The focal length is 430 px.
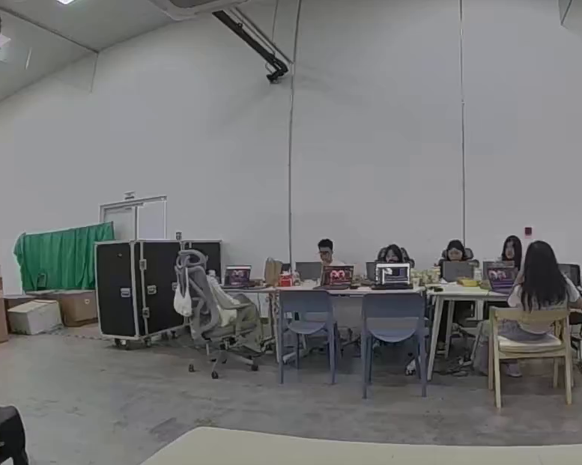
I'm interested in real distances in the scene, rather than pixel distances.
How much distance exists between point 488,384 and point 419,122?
4.10m

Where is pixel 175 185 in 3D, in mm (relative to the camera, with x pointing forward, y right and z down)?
(7571, -2069, -842)

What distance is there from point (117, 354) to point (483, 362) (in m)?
4.21

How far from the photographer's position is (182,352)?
16.361 ft

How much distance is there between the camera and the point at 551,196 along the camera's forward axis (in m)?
5.13

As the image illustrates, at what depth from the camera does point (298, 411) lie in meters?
2.86

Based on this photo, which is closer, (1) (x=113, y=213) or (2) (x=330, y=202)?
(2) (x=330, y=202)

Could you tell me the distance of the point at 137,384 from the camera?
3.75 metres

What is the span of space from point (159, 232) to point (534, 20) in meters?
7.08

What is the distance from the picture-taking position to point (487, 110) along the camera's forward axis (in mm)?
5547

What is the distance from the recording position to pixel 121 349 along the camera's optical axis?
530.3 cm

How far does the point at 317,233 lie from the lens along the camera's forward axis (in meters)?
6.45

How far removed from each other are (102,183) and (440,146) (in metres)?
6.47

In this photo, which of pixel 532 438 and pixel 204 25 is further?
pixel 204 25

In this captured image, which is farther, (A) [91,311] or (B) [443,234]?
(A) [91,311]

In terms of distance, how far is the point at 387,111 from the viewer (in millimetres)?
6133

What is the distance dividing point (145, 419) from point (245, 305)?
5.420ft

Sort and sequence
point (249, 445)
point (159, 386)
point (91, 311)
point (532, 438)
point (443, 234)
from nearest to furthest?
point (249, 445) → point (532, 438) → point (159, 386) → point (443, 234) → point (91, 311)

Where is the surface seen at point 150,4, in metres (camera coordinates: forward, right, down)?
(7.210, -2.883, -4.118)

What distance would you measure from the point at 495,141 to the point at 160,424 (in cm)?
535.4

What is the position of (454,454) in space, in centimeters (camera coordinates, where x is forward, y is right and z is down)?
(107.2, 44.7, 65.7)

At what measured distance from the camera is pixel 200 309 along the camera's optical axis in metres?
3.96

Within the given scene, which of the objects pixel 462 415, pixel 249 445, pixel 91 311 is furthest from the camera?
pixel 91 311
